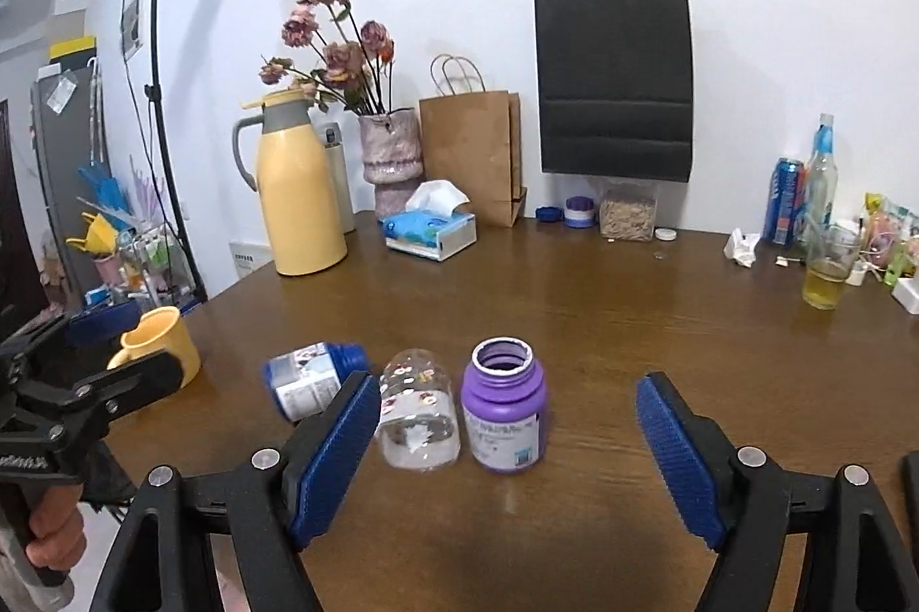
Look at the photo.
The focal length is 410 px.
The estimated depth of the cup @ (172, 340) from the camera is 35 centimeters.
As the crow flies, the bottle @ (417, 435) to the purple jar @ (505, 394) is 8 centimeters.
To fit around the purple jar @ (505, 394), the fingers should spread 6 centimeters.
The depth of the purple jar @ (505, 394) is 26 centimeters.
